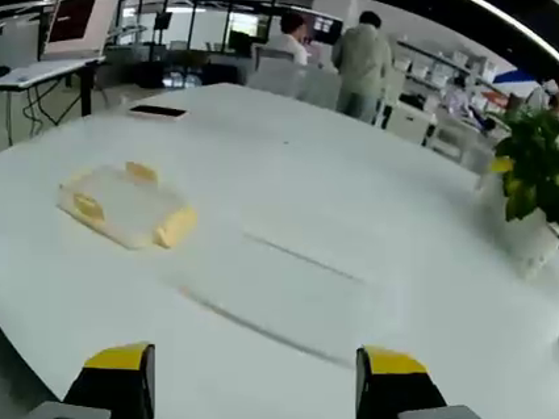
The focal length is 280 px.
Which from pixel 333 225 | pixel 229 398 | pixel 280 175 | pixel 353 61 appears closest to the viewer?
pixel 229 398

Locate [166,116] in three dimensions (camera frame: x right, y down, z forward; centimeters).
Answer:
(-27.2, -23.4, 61.7)

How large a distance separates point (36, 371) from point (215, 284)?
0.598ft

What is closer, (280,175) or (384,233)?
(384,233)

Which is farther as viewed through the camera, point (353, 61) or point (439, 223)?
point (353, 61)

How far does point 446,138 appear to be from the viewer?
7.637ft

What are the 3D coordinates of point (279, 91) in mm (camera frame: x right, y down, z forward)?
(13, -692, 1526)

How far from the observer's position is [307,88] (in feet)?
4.974

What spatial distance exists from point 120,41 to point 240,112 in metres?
5.014

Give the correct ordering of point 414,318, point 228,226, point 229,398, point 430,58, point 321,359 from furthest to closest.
point 430,58 > point 228,226 > point 414,318 > point 321,359 > point 229,398

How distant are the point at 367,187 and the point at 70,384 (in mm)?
542

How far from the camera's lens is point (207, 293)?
0.778ft

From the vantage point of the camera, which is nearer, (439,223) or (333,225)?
(333,225)

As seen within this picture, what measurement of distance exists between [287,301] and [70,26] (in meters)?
0.935

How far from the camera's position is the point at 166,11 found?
3826 millimetres

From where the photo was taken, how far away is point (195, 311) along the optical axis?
217 mm

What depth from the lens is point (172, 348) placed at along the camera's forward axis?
18.2 cm

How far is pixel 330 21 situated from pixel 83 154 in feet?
12.783

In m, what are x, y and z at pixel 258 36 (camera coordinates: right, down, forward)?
(-0.267, -2.870, 3.937)

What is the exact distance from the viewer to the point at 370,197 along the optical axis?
48.9 centimetres

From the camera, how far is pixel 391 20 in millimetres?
3627

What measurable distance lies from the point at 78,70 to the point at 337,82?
1.341m

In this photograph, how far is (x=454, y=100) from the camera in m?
3.495
